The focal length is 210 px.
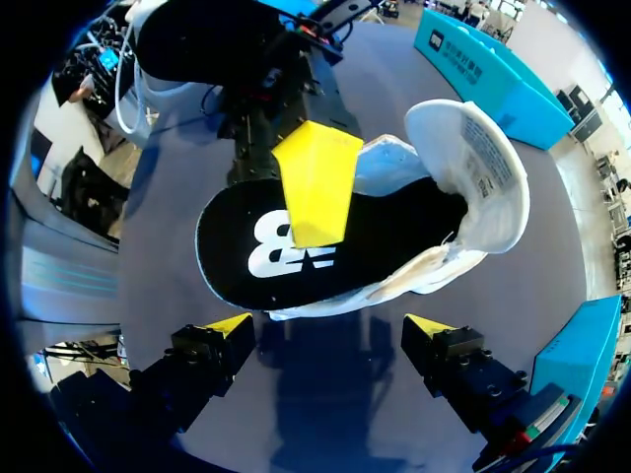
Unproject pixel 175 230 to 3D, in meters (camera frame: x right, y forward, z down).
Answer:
(-0.195, 0.212, -0.016)

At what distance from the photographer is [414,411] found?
0.16 m

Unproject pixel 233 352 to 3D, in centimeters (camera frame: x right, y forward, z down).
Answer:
(-4.3, 7.6, 4.9)

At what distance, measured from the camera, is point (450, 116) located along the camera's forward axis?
6.7cm

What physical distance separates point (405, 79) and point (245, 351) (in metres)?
0.46

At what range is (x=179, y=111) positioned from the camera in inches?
10.62

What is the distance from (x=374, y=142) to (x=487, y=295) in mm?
227

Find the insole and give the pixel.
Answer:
(246, 251)

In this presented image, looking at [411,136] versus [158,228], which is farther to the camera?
[158,228]

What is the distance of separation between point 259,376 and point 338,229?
0.19 m

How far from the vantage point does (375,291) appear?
10.8 centimetres

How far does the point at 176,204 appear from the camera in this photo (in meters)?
0.22

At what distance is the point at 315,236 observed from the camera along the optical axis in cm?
7.3

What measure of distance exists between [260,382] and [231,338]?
5.77 inches

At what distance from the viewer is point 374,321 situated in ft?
0.63

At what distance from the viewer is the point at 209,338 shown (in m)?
0.07

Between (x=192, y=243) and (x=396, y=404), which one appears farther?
(x=192, y=243)

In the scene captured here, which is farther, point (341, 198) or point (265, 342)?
point (265, 342)
